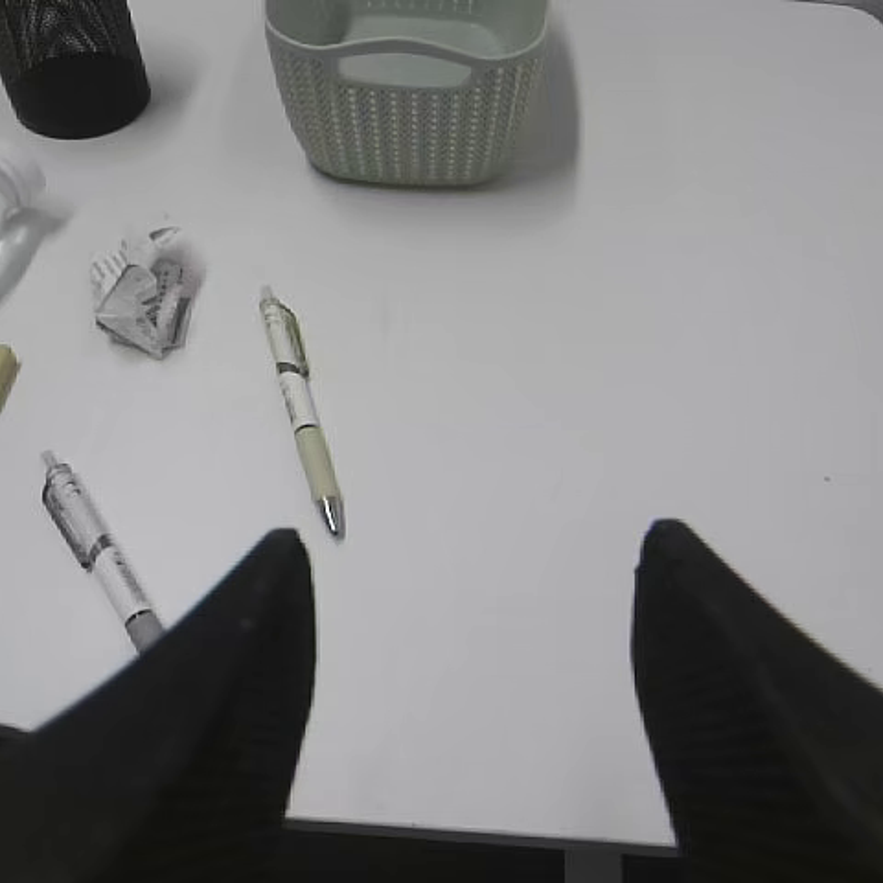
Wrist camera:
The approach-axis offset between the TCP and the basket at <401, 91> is 0.374 metres.
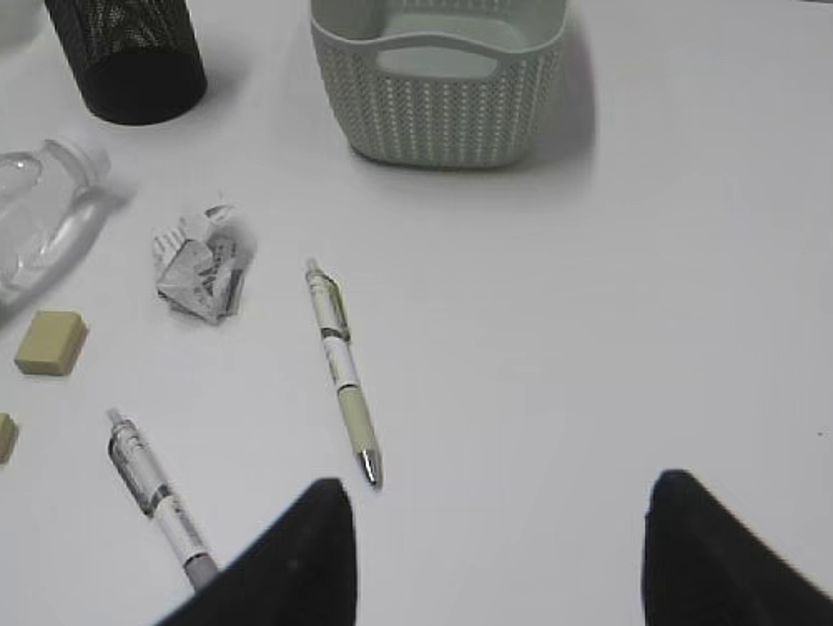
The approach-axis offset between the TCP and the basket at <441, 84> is 0.373 metres.
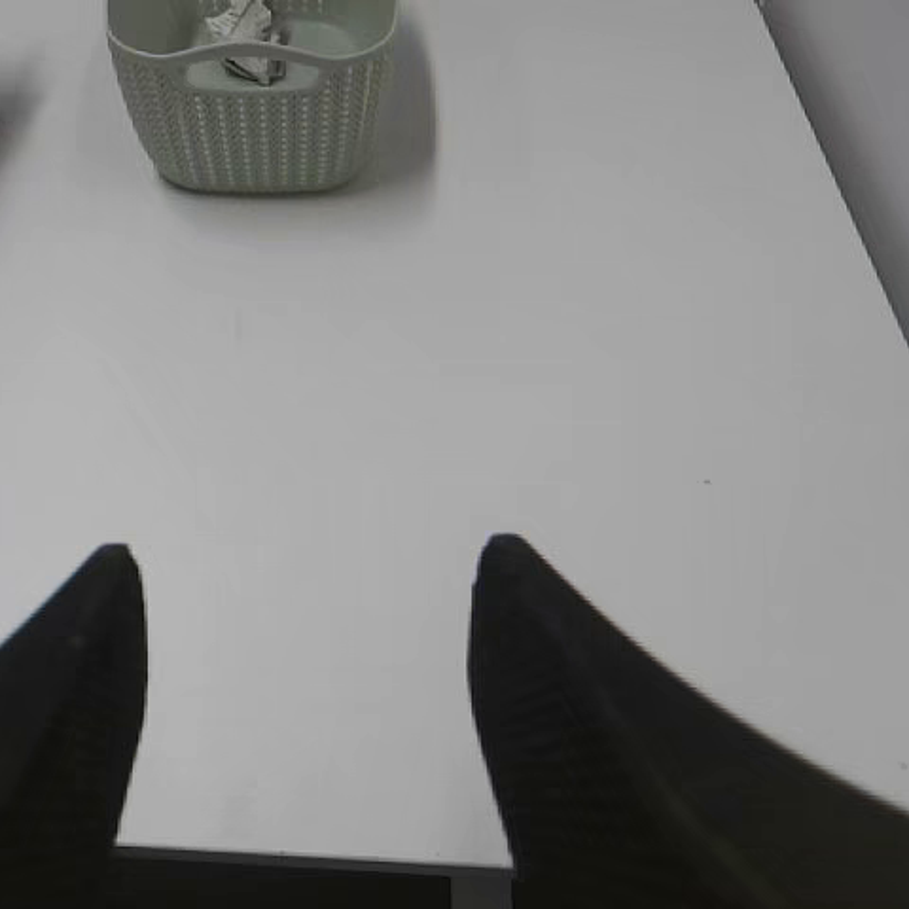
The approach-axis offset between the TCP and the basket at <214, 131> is 0.386 metres.
